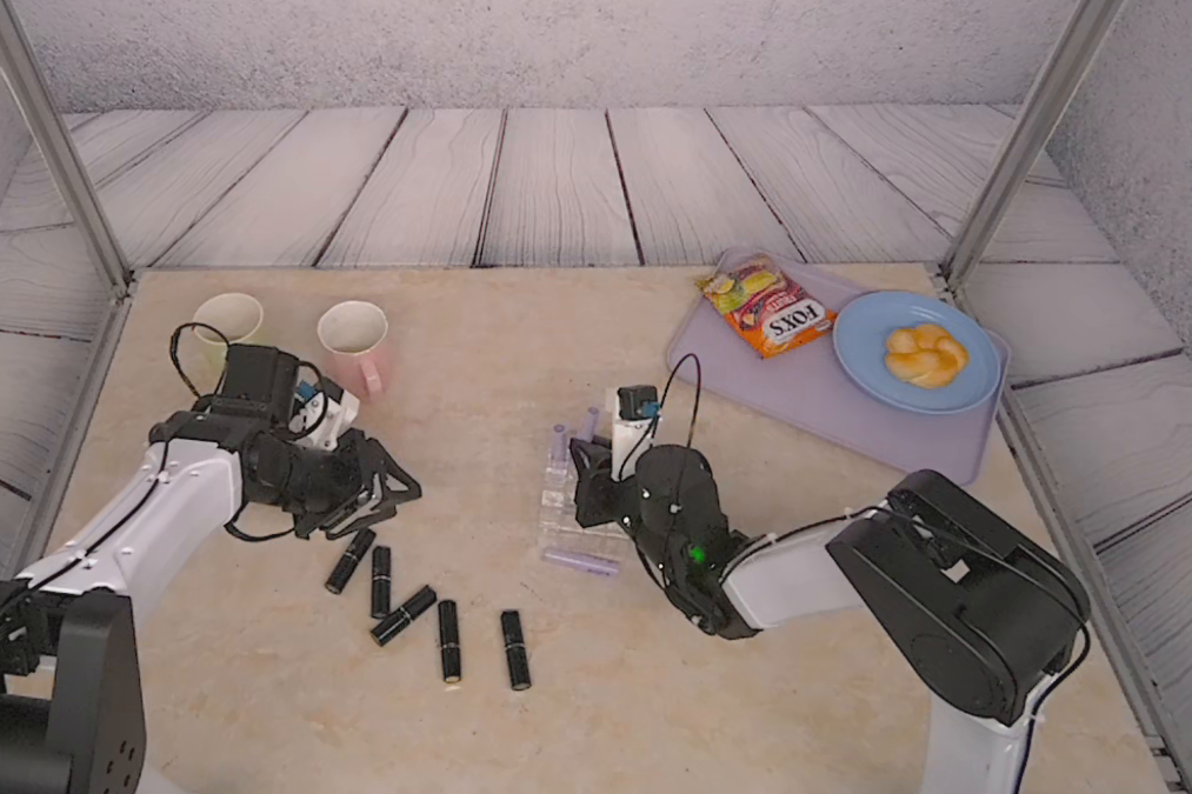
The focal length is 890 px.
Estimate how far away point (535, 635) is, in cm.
90.4
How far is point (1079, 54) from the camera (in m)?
0.989
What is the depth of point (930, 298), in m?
1.214
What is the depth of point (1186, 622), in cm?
87.5
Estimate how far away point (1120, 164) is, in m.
0.959
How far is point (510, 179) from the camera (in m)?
1.157
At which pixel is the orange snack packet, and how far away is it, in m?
(774, 315), 1.135 m
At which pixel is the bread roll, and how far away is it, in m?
(925, 355), 1.089 m
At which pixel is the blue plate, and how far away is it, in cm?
(905, 349), 109.7 cm
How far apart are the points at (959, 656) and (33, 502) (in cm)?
98.4
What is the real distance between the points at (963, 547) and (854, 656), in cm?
37.5
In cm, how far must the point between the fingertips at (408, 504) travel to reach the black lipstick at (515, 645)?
17.8
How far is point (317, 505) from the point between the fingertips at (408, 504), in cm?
11.6
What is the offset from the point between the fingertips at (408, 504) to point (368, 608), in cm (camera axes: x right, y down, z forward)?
-4.6, 11.8, 5.1
